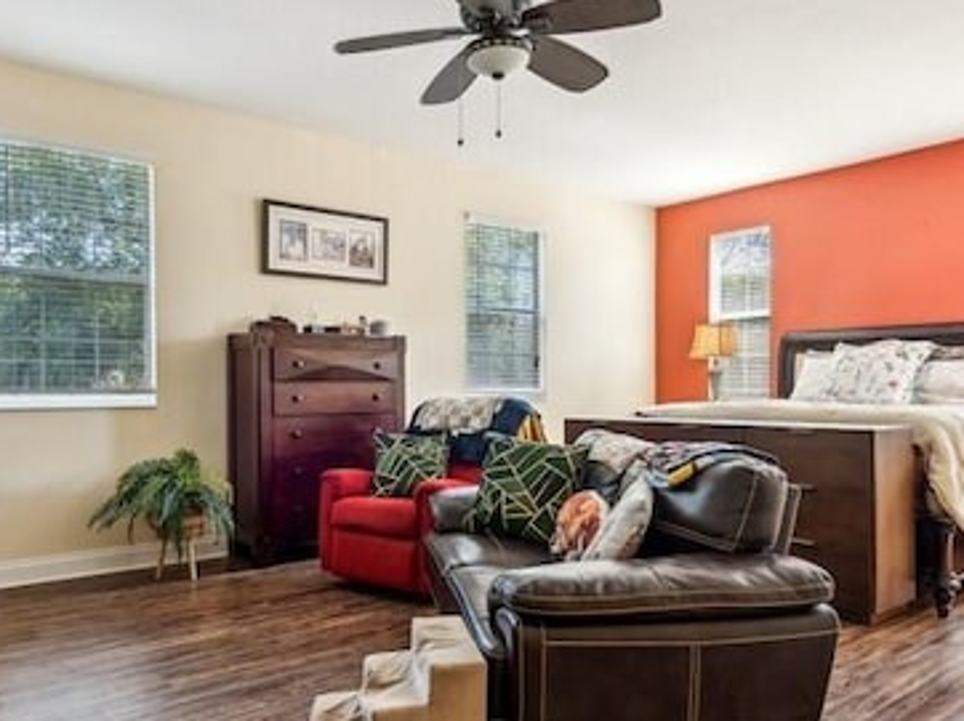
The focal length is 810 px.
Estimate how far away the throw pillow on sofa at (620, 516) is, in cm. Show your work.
Endpoints: (645, 476), (598, 560)
Real span: about 26.4 cm
Span in pixels = sqrt((645 - 598)^2 + (560 - 476)^2) = 96 px
Distance from the camera = focal length * real span / span in pixels = 810 * 26.4 / 96 = 222.8 cm
